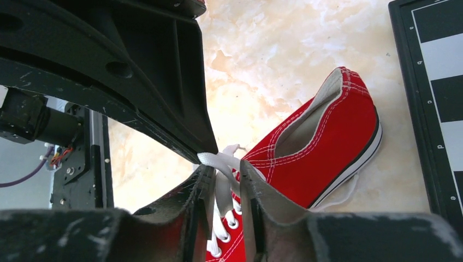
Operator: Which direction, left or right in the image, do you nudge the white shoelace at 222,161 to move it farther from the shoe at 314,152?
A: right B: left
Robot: B
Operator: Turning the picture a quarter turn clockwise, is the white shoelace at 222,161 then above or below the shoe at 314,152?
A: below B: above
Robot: B
